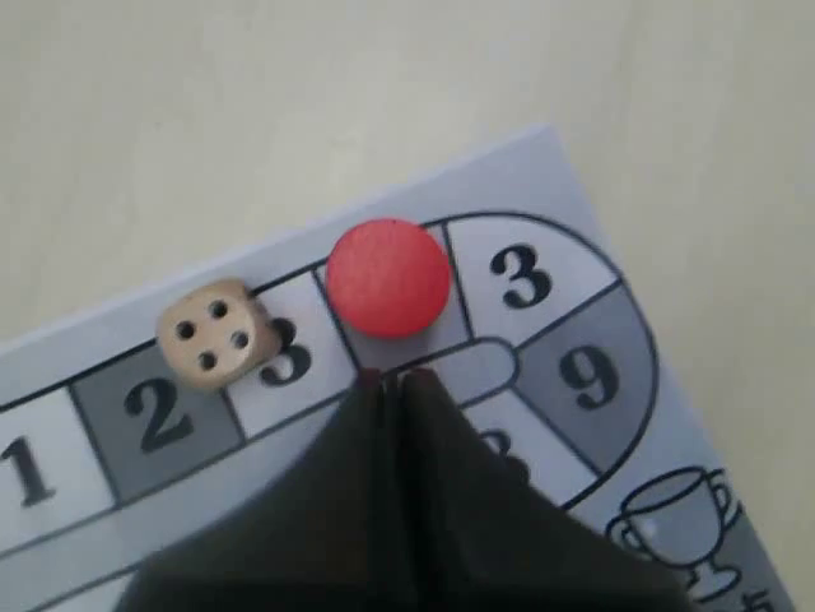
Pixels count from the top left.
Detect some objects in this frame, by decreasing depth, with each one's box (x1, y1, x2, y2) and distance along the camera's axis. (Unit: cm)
1. wooden die: [158, 278, 281, 390], 18.7 cm
2. red round token: [327, 218, 451, 338], 16.3 cm

